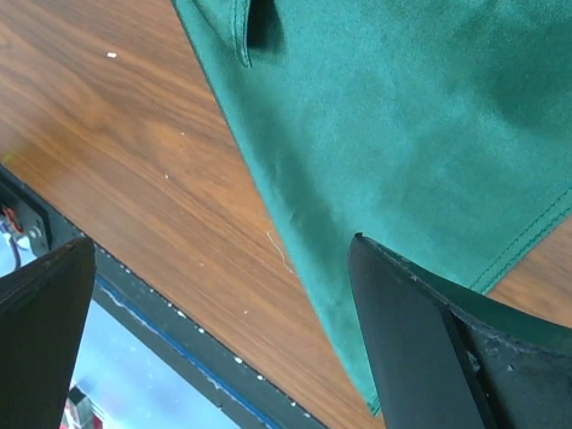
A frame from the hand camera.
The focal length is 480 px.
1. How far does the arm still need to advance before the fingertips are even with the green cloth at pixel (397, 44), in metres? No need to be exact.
0.08 metres.
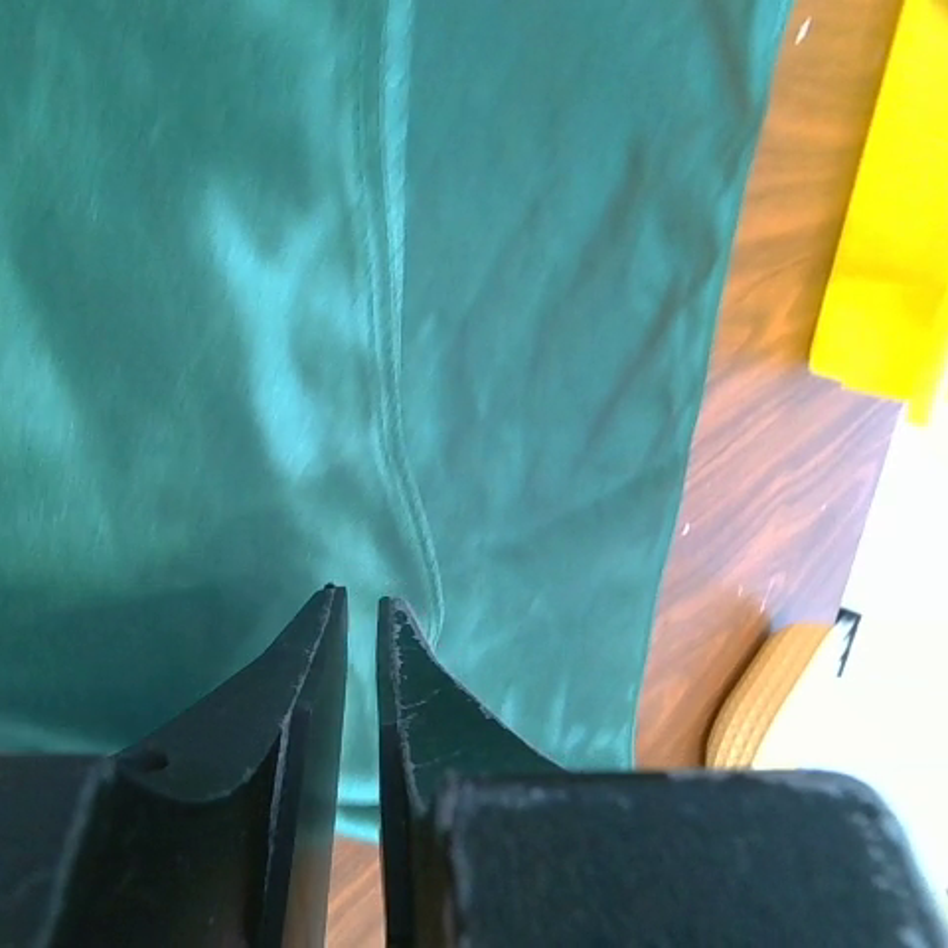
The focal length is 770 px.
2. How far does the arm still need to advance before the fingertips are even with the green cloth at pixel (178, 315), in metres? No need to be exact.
0.03 metres.
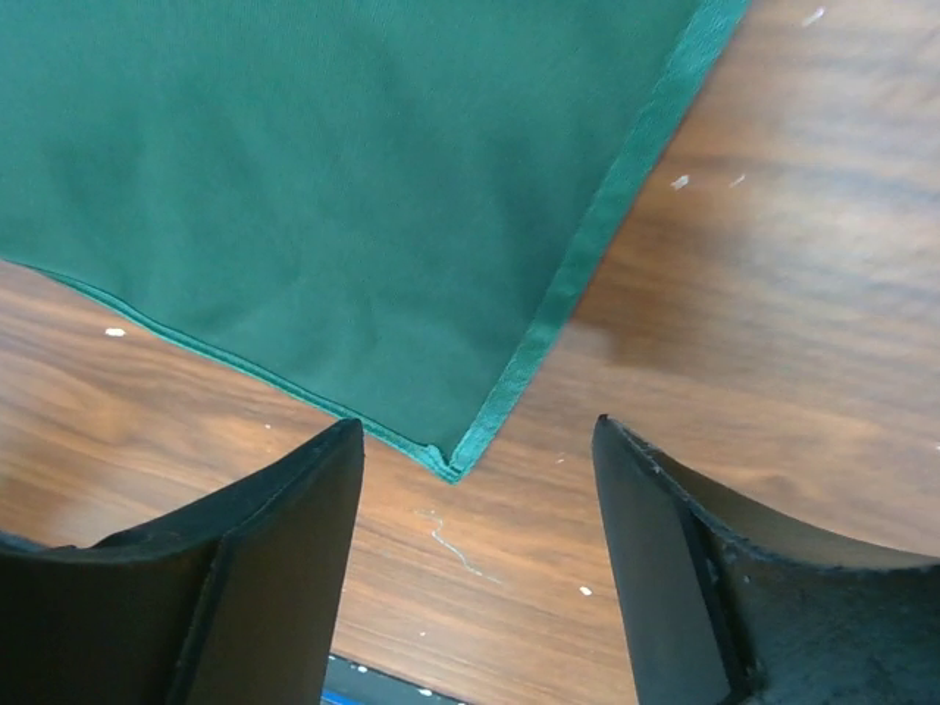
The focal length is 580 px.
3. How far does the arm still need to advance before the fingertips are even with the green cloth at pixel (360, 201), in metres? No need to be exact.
0.05 metres.
